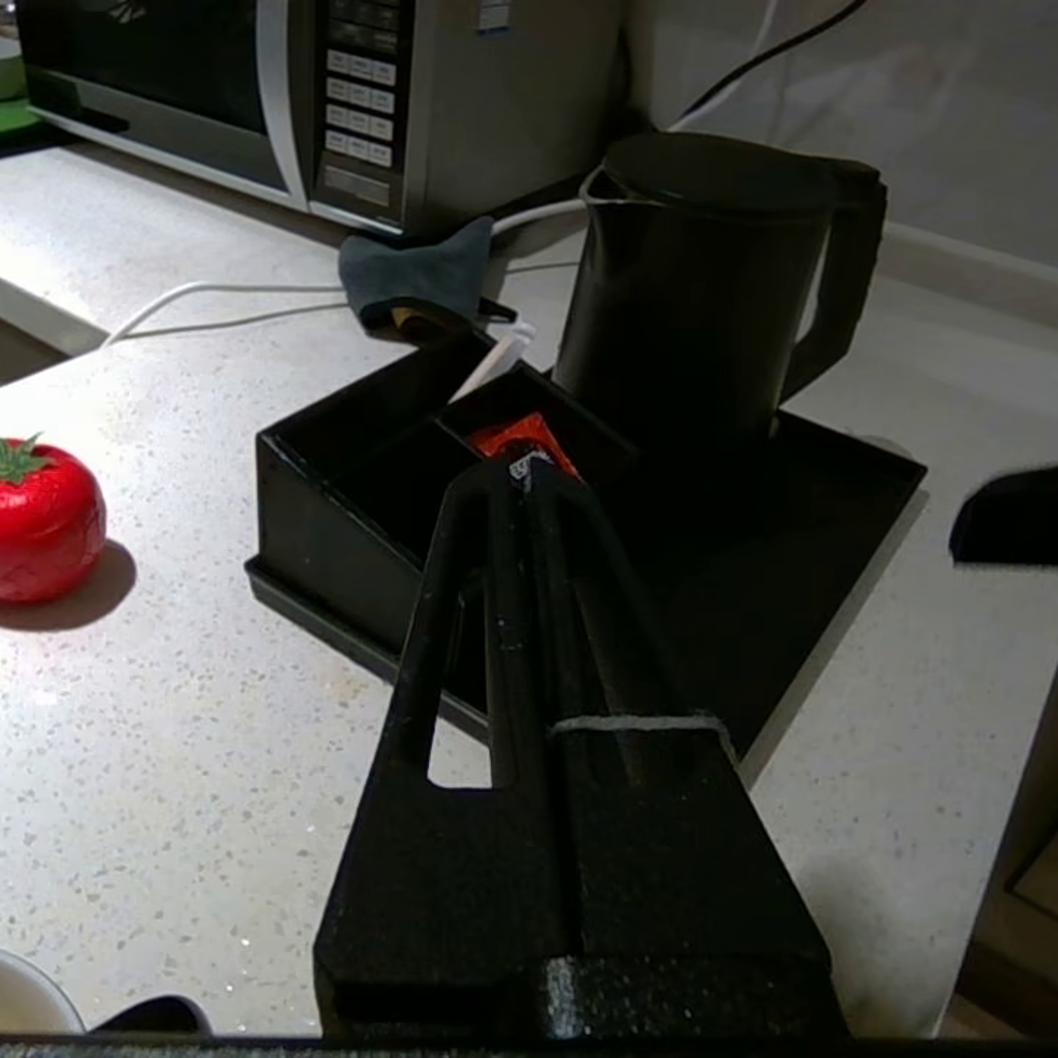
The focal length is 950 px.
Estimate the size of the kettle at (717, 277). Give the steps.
True size: about 16.7 cm
Edges: (682, 466), (744, 141)
Size in pixels = sqrt((744 - 682)^2 + (466 - 141)^2) = 331 px
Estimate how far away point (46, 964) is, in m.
0.316
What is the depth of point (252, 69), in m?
0.733
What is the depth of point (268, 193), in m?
0.785
